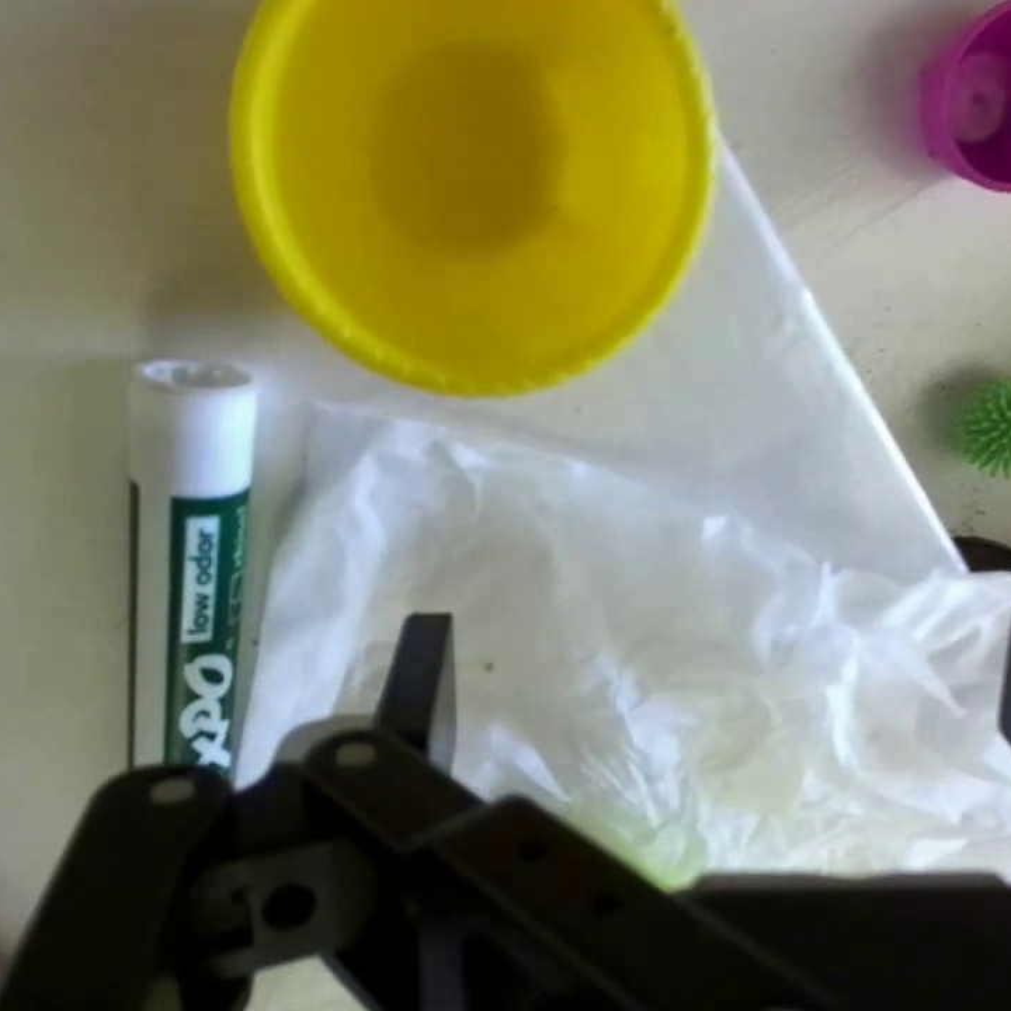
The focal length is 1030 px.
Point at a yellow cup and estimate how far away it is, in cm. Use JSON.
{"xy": [469, 135], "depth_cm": 15.3}
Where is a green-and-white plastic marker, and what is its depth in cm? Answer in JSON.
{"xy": [188, 395], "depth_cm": 15.1}
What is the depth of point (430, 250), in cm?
15.5
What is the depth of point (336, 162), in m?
0.143
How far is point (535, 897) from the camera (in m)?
0.085
